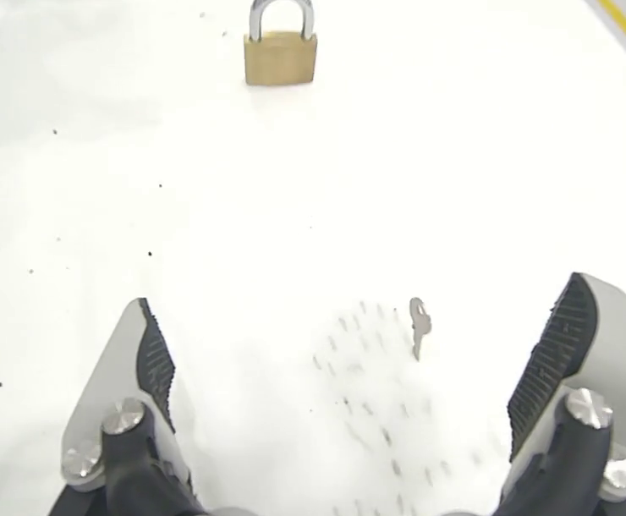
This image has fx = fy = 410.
**How far is it from the brass padlock @ [282, 47] over to the small key @ [416, 325] in inches? Return JSON.**
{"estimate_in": 7.2}

**What depth does the camera see the brass padlock @ [282, 47] at in inches? Return JSON.**
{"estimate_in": 9.9}

**So how far away from us is the surface at [207, 293] in this picture in inches? Return JSON.**
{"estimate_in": 8.3}

**The small key @ [416, 325] is how far from the camera in inches? Return JSON.**
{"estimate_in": 8.4}

